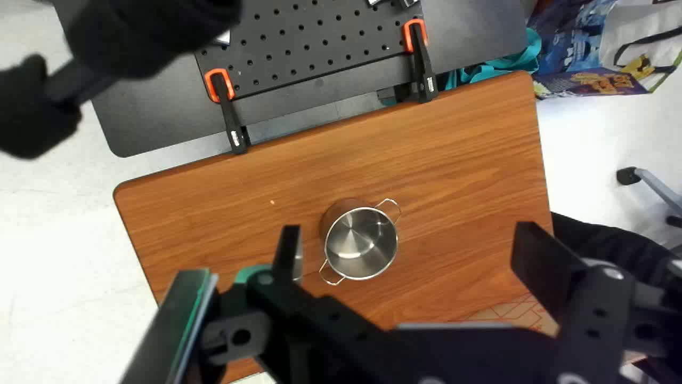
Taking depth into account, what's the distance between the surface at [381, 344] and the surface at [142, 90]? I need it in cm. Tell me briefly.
Measured in 3D, the distance from the surface at [381, 344] to the surface at [142, 90] is 49.6cm.
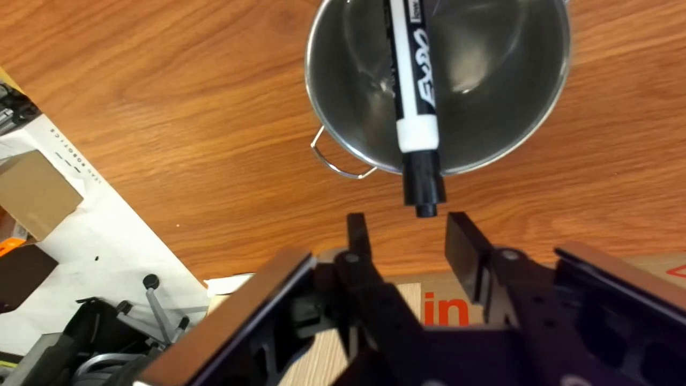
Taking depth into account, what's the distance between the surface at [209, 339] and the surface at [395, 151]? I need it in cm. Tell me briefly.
Measured in 3D, the distance from the surface at [209, 339] to the surface at [395, 151] is 12.1cm.
